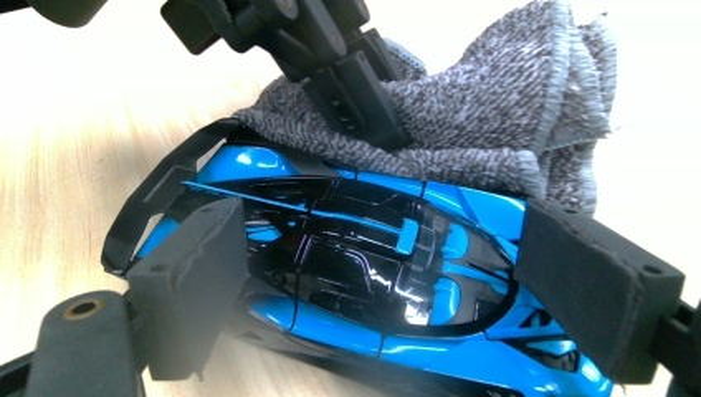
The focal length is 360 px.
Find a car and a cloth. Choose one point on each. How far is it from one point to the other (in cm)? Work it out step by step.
Car: at (382, 290), depth ≈ 9.3 cm
Cloth: at (505, 116), depth ≈ 11.4 cm
Difference in the image plane ≈ 6.5 cm
Depth difference = 11.4 − 9.3 = 2.1 cm
Straight-line distance = √(difference in the image plane² + depth difference²) = √(6.5² + 2.1²) = 6.8 cm
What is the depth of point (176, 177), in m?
0.121
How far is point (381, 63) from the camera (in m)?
0.134
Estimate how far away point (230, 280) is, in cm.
8.3
